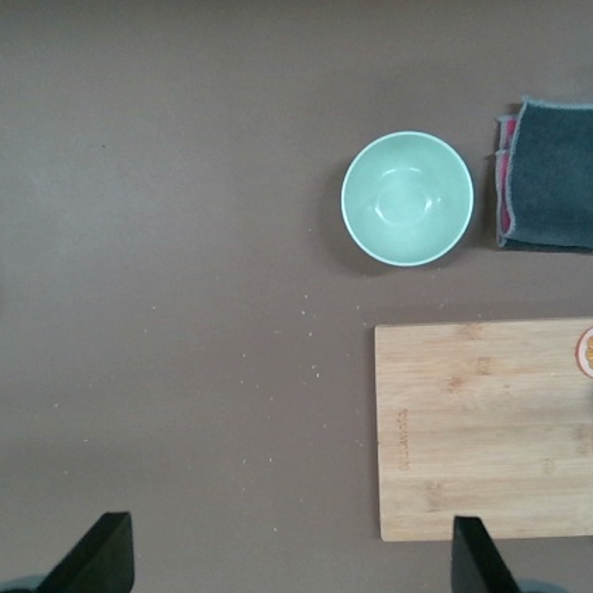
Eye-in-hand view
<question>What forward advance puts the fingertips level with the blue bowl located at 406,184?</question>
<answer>381 millimeters or so.</answer>
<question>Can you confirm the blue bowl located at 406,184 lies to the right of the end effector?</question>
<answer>Yes.</answer>
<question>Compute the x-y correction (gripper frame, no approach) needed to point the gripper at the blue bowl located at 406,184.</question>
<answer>The gripper should go 85 millimeters right and 158 millimeters up.</answer>
